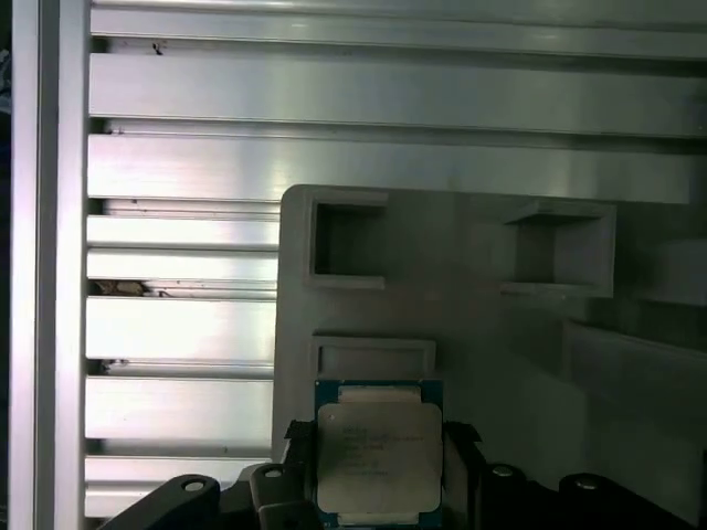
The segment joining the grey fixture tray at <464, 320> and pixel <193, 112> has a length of 17 cm.
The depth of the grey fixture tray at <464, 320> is 21 cm.
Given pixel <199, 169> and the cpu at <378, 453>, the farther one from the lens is pixel <199, 169>.
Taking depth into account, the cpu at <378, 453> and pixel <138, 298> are 14 cm apart.
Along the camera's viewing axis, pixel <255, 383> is 22 cm out.
